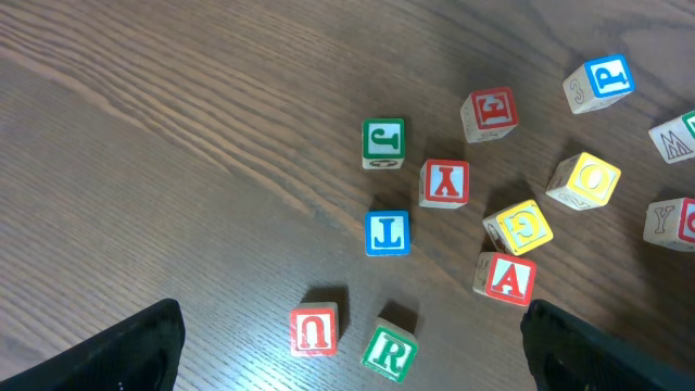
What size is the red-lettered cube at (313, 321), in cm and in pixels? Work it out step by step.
Real span ≈ 3.3 cm
Edge pixels: (313, 303), (313, 355)
Span in pixels = 355 − 303 = 52 px
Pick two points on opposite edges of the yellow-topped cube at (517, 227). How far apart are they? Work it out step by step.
Real span ≈ 3.2 cm
Edge pixels: (507, 207), (528, 250)
Span in pixels = √((528 − 507)² + (250 − 207)²) = 48 px
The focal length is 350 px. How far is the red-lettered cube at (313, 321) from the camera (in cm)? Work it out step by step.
Depth = focal length × real span ÷ span in pixels = 350 × 3.3 ÷ 52 = 22.2 cm
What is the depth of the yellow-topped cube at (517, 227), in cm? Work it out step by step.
Depth = focal length × real span ÷ span in pixels = 350 × 3.2 ÷ 48 = 23.3 cm
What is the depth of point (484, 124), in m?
0.251
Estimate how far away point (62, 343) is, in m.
0.269
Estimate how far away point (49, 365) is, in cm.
6.3
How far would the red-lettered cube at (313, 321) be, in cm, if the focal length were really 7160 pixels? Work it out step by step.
Depth = focal length × real span ÷ span in pixels = 7160 × 3.3 ÷ 52 = 454.4 cm
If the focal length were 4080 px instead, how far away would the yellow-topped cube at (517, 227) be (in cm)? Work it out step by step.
Depth = focal length × real span ÷ span in pixels = 4080 × 3.2 ÷ 48 = 272.0 cm
